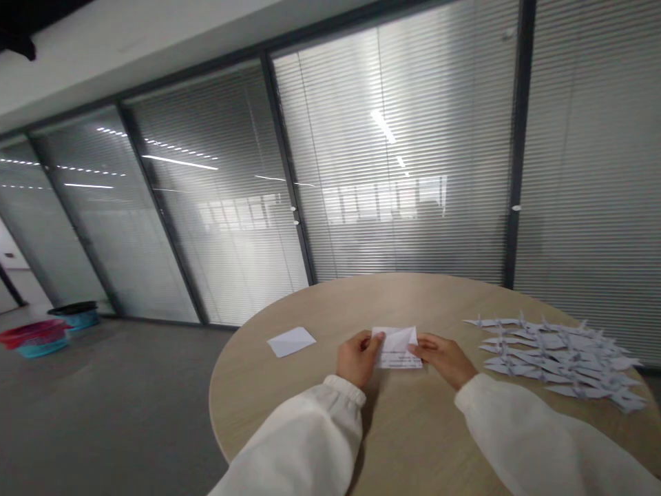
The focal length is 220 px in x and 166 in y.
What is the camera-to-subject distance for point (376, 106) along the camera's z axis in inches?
40.22

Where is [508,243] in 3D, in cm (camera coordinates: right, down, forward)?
(85.3, -2.7, 95.5)

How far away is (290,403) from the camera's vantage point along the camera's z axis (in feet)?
0.980

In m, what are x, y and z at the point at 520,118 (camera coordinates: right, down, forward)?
(0.738, -0.670, 0.770)

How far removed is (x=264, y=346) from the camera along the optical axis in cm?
52.1

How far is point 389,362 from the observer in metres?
0.365

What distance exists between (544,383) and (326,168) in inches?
50.39

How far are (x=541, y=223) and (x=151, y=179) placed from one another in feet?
8.072

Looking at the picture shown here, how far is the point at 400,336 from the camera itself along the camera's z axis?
387 millimetres

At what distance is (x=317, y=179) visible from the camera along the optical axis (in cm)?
126.4

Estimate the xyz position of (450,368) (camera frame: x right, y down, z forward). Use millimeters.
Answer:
(179, 237, 305)

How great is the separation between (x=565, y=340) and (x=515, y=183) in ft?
2.848

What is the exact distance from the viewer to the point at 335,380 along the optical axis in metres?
0.318

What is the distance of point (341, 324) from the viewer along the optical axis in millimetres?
583

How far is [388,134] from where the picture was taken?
105.7cm

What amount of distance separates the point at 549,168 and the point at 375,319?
1.102 meters

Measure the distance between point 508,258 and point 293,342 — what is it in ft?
3.484

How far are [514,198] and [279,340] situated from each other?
3.814 feet
